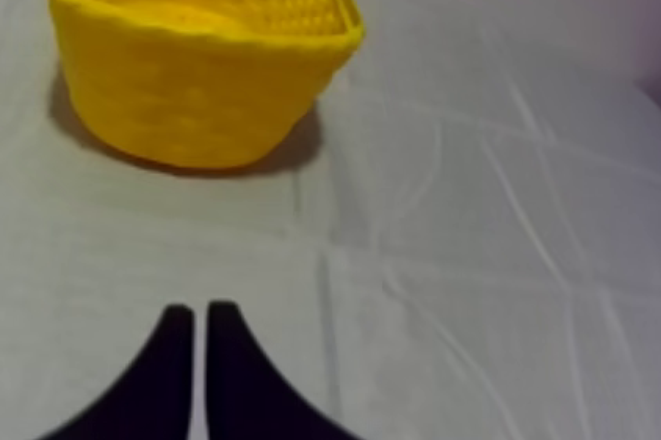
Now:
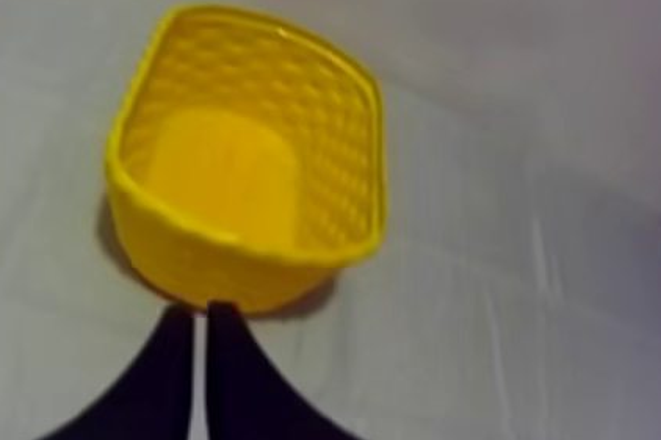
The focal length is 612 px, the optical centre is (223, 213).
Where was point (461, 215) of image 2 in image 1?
[433, 76]
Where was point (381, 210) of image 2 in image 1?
[353, 18]
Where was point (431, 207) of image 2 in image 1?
[400, 71]
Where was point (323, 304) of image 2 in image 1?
[313, 156]
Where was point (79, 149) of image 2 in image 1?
[19, 49]
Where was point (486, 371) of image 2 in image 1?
[506, 210]
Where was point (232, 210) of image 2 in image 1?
hidden
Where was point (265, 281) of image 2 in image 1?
[245, 93]
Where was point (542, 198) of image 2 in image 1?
[509, 63]
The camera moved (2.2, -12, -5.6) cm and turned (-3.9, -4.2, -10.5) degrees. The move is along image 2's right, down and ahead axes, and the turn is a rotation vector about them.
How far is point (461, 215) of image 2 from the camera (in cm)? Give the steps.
Match in image 1: (433, 76)
Lens distortion: too large to triangulate
Depth ≈ 55.1 cm
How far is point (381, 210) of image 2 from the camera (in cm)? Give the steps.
Match in image 1: (353, 18)
Lens distortion: too large to triangulate
Depth ≈ 38.7 cm
